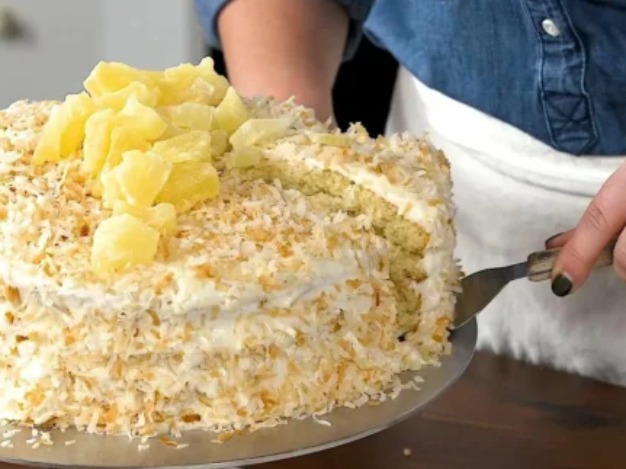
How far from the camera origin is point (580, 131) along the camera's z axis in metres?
1.36

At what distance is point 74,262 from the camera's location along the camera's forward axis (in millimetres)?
891

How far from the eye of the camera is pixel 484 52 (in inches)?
55.0

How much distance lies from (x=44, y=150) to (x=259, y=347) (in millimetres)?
219

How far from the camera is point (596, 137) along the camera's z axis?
4.46 feet

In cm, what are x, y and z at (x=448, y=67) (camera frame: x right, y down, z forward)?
(13, -16, 143)

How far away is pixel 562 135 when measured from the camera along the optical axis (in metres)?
1.37

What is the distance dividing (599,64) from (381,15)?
0.29 metres

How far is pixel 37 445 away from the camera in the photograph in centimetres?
88

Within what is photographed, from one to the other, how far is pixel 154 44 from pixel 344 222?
5.34 ft

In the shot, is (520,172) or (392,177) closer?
(392,177)

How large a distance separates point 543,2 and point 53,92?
62.0 inches

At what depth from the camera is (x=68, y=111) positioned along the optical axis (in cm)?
100

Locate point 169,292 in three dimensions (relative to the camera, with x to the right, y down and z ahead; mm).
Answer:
(-87, 35, 881)

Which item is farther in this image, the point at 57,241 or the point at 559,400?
the point at 559,400

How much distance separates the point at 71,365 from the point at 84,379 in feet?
0.04

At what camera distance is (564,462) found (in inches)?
46.4

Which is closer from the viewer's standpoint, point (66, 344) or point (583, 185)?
point (66, 344)

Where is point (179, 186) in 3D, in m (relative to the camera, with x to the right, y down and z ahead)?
(-0.09, -0.03, 0.96)

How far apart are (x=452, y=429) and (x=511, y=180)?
0.29 meters

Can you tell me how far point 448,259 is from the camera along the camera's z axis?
1029mm
